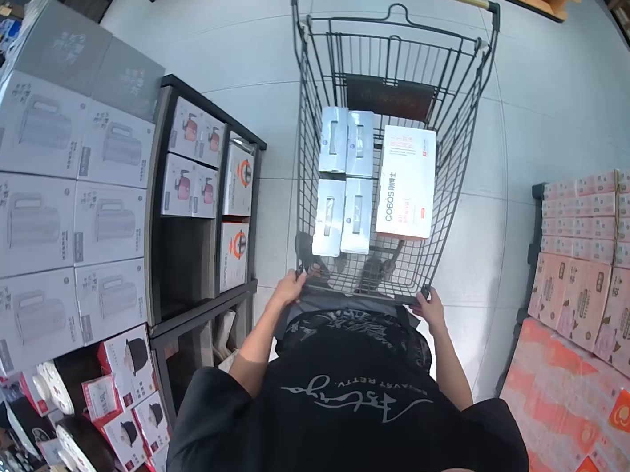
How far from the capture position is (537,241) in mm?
1167

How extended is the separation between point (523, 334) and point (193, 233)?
174.3 centimetres

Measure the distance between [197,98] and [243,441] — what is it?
3.183 feet

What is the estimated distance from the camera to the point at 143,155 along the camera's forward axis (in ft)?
2.065

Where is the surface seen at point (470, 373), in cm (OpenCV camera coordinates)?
(98.6, 85.9, 136.3)

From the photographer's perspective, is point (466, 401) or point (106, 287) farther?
point (106, 287)

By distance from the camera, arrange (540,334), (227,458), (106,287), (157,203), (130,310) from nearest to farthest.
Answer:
(227,458) → (106,287) → (130,310) → (157,203) → (540,334)

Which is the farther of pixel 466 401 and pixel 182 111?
pixel 182 111

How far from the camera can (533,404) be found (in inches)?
32.24

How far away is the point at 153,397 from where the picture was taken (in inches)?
25.62

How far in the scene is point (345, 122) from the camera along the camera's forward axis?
2.463 ft

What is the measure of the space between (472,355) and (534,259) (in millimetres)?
677

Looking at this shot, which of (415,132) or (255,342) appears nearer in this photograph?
(255,342)

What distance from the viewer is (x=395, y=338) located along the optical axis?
0.483 metres

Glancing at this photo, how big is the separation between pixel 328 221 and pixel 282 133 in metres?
0.924

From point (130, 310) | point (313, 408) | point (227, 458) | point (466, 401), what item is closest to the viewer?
point (227, 458)

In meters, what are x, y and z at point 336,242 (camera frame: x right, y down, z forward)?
(0.058, 0.016, 0.737)

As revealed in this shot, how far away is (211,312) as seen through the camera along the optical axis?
3.422ft

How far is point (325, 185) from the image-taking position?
29.60 inches

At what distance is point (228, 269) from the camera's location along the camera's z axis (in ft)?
3.901

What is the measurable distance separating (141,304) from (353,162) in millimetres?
731

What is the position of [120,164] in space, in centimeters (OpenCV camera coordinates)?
(-49.6, -18.9, 55.7)

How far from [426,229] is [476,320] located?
103.3cm
